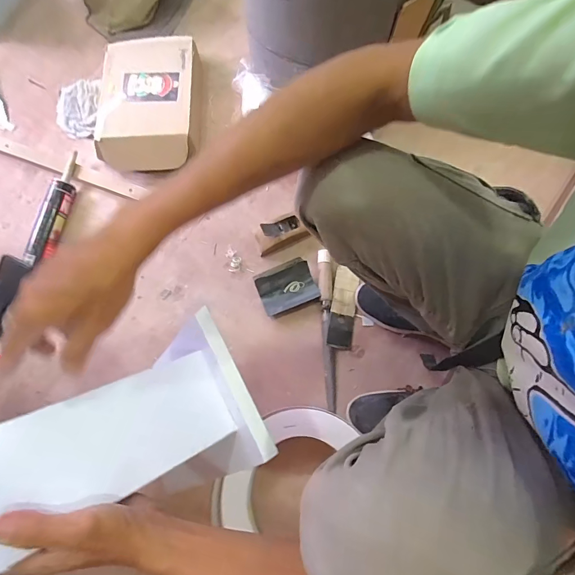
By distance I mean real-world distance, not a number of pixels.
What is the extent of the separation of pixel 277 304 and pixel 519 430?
46.4 cm

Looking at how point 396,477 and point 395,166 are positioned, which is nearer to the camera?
point 396,477

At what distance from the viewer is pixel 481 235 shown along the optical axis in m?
0.35

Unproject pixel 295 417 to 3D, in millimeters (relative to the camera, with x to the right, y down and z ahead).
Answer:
(14, 239, 635)

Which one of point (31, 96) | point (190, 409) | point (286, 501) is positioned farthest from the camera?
point (31, 96)

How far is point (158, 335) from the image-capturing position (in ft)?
2.35

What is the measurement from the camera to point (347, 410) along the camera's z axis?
646 millimetres

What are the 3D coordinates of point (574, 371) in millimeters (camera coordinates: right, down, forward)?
(200, 59, 242)

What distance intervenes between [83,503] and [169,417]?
0.10m

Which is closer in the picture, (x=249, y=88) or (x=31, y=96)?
(x=249, y=88)

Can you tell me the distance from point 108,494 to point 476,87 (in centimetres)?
43.4

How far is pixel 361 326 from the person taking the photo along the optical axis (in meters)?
0.70

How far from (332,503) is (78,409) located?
0.856 ft

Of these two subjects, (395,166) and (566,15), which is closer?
(566,15)

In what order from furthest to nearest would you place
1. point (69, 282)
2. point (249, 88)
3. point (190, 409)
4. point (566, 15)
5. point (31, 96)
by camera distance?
point (31, 96)
point (249, 88)
point (190, 409)
point (69, 282)
point (566, 15)

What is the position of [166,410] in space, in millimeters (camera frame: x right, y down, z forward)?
(-133, 135, 378)

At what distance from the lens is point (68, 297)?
0.26 m

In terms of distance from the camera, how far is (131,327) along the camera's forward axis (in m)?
0.72

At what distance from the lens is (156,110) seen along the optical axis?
0.77m

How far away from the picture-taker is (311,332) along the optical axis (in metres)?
0.69

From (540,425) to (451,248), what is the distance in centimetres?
16.9

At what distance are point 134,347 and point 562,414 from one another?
27.15 inches

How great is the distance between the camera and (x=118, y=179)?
2.590ft
